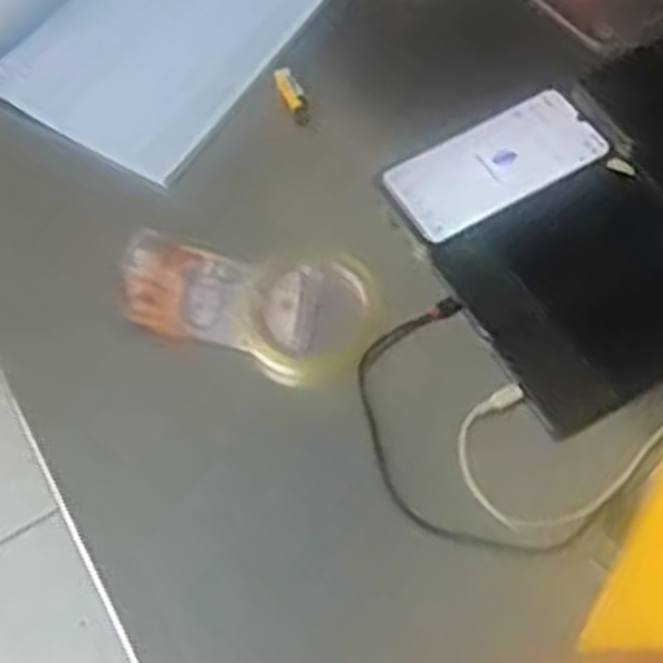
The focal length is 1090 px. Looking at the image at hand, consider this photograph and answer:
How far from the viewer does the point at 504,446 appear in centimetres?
70.4

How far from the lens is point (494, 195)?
2.558 feet

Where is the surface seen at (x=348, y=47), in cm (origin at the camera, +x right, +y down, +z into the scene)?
(1.7, -26.7, 99.3)

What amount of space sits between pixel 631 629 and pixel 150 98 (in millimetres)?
614

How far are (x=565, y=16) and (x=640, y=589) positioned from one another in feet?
2.159

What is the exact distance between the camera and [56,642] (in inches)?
50.95

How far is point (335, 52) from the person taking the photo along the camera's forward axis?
0.967 meters

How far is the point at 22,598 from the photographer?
133.4cm

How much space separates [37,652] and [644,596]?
3.554 feet

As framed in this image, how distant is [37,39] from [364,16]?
297 millimetres

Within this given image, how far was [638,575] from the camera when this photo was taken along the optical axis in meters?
0.341

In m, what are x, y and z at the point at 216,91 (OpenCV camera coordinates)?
(-0.090, -0.189, 0.834)

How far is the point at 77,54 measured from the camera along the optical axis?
862mm

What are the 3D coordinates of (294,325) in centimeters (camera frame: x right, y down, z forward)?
(-2.4, -0.6, 73.8)

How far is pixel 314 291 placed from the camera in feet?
2.442

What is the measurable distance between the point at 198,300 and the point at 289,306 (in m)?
0.063

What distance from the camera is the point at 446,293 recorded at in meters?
0.744

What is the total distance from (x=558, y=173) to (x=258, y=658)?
1.648 feet
